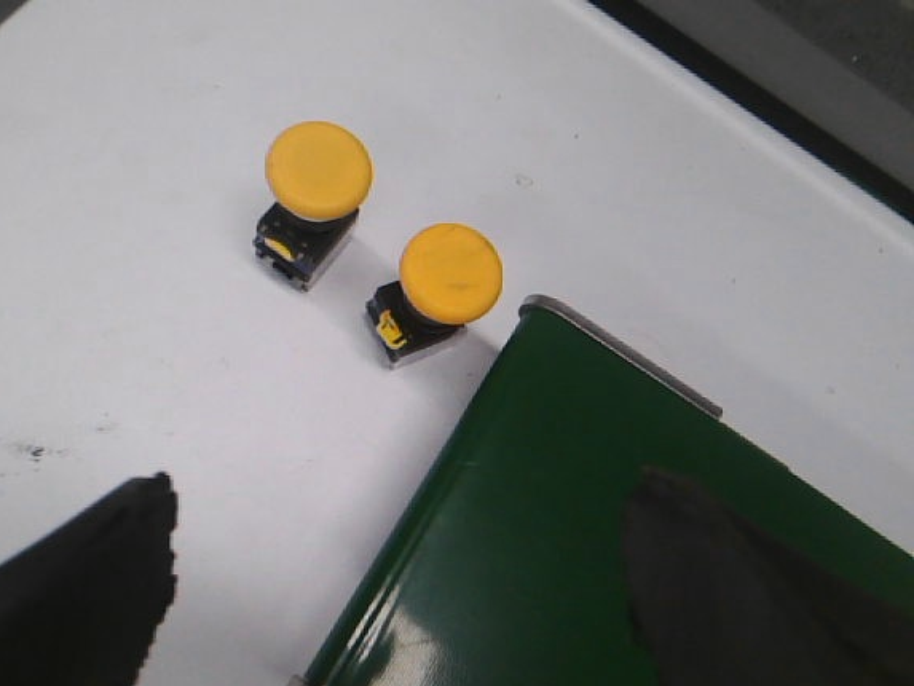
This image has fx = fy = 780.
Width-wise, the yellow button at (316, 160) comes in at four centimetres.
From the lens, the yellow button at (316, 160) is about twenty-eight centimetres away.
